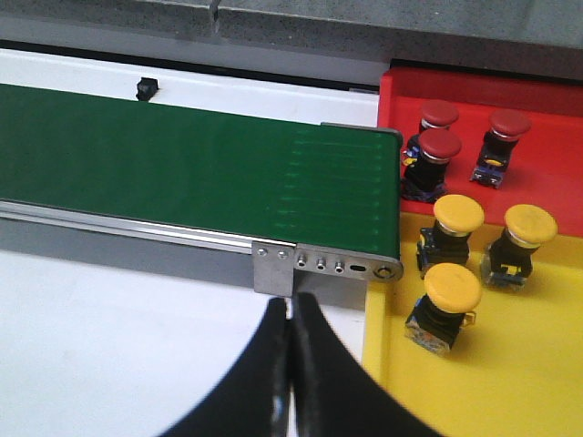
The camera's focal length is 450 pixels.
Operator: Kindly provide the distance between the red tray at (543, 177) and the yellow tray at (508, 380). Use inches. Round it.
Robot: 10 inches
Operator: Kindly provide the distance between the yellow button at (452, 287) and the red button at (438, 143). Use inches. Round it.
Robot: 6 inches
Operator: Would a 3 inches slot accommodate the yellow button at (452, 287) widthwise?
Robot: Yes
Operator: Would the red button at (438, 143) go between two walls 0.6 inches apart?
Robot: No
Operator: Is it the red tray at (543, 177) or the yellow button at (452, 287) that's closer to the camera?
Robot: The yellow button
